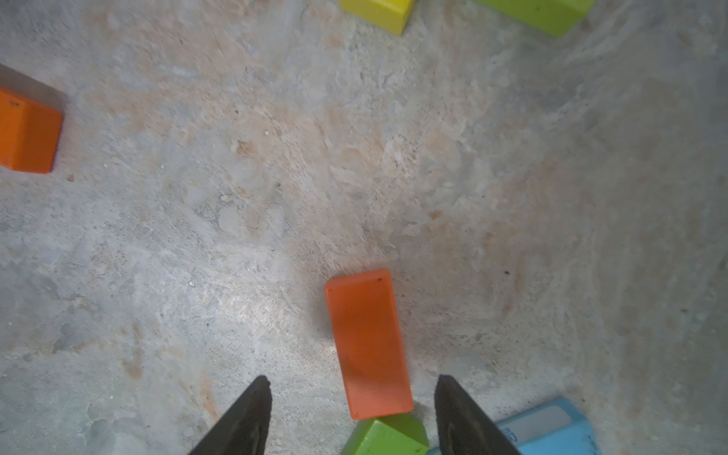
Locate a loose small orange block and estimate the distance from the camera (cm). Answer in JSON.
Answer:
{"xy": [368, 342], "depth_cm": 11.3}

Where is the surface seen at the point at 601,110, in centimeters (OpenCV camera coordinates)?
(11.1, -5.4, 11.3)

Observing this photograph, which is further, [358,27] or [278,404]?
[278,404]

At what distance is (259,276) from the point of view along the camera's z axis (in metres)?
0.13

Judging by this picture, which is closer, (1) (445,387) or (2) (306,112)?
(1) (445,387)

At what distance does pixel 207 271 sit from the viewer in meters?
0.13

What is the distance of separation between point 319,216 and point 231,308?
2.49 inches

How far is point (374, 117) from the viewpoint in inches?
4.62

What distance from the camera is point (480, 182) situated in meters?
0.12

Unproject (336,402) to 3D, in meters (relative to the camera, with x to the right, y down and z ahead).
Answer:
(-0.008, 0.079, 0.134)

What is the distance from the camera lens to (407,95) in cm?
11.6

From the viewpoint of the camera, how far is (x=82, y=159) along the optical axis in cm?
12.5

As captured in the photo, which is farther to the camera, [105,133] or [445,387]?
[105,133]

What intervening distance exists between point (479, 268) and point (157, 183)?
16.2 cm

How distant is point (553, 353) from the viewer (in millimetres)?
127

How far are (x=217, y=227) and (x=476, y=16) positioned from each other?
0.487 feet

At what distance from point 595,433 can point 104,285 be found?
26.5 cm

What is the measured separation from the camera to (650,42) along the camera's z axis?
110 millimetres
